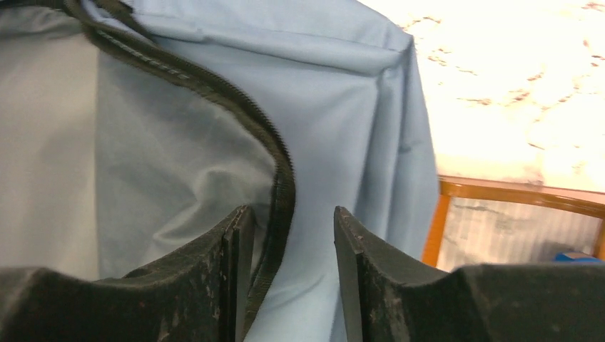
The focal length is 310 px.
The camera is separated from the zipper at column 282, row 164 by 19 centimeters.
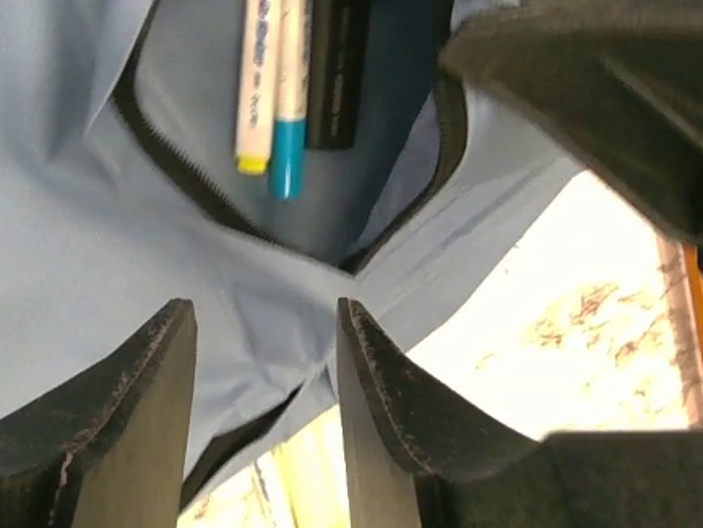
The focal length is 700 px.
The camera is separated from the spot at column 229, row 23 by 24 centimeters.
